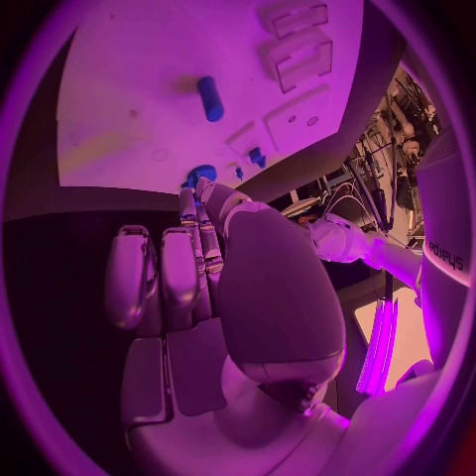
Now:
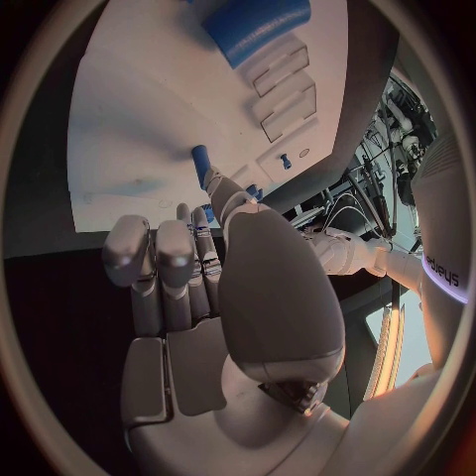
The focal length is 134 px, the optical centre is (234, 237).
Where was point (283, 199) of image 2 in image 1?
[284, 177]
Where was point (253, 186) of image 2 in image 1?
[257, 150]
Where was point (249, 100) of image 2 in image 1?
[265, 44]
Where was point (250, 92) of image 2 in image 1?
[267, 36]
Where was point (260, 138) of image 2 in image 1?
[271, 90]
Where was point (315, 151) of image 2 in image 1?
[323, 123]
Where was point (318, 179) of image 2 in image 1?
[321, 161]
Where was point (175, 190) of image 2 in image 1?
[173, 137]
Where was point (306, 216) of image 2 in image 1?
[302, 205]
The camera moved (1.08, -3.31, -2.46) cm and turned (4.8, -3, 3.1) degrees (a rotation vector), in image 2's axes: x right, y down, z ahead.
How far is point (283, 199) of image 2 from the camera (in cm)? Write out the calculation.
In image 1: (284, 177)
Lens distortion: too large to triangulate
Depth by eye ~ 46.7 cm
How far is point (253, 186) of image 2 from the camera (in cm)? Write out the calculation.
In image 1: (257, 150)
Lens distortion: too large to triangulate
Depth by eye ~ 25.8 cm
